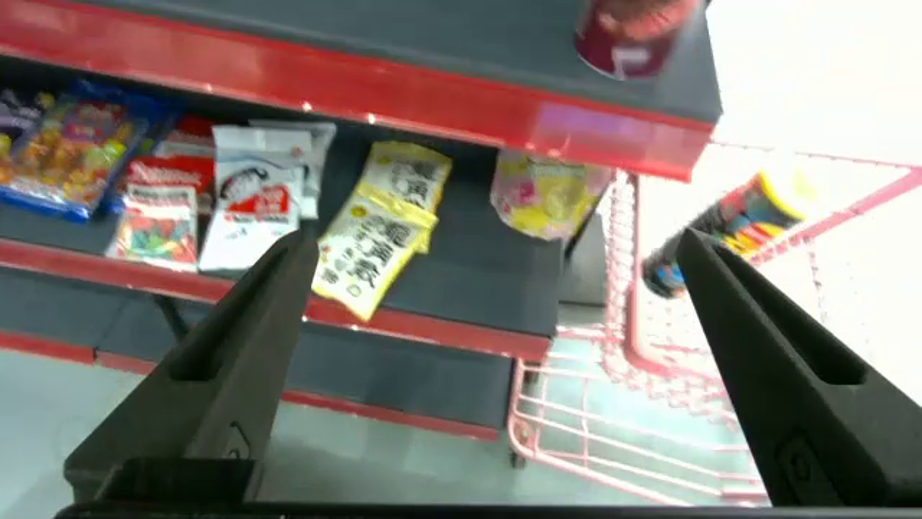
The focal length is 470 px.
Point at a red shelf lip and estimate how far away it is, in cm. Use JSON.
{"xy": [94, 38], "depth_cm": 30.4}
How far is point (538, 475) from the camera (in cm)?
106.8
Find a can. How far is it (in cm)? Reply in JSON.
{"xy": [628, 30], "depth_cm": 27.9}
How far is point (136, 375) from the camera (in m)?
1.052
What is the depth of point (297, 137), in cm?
71.1
